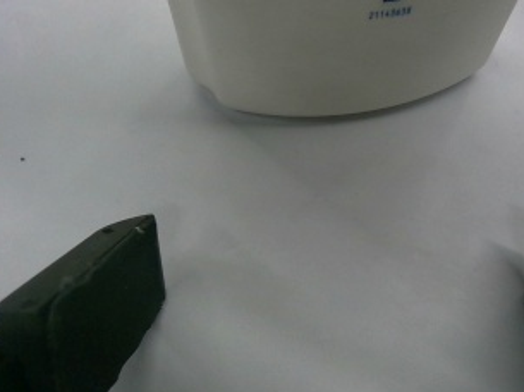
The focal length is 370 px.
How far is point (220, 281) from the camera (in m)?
0.10
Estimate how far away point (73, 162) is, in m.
0.11
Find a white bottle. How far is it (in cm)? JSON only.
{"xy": [291, 57], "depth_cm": 9.5}
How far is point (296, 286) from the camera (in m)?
0.10
